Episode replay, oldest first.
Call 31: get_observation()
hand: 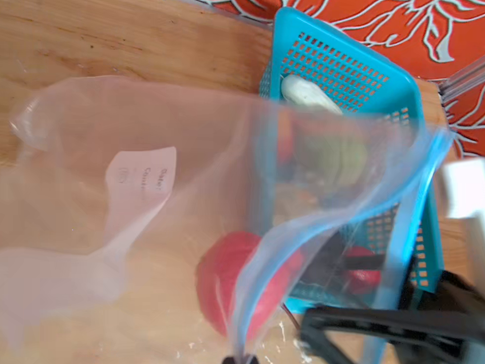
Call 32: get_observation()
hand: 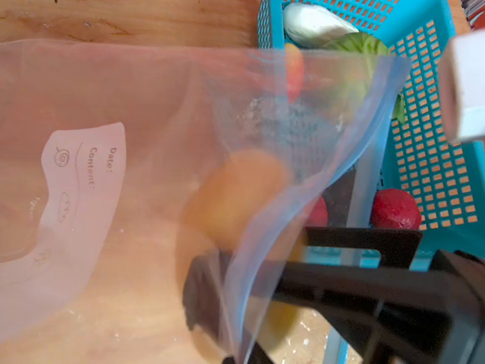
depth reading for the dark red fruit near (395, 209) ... 379 millimeters
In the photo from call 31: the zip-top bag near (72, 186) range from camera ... 351 millimeters
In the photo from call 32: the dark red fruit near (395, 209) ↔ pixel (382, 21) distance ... 265 millimeters
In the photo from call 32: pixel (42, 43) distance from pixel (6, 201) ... 153 millimeters
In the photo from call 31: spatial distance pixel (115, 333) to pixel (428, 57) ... 758 millimeters
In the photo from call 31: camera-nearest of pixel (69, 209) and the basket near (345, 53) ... pixel (69, 209)
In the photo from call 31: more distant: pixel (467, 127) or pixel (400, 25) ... pixel (467, 127)
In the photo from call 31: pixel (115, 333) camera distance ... 329 millimeters
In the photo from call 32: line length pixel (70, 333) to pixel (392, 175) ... 416 millimeters
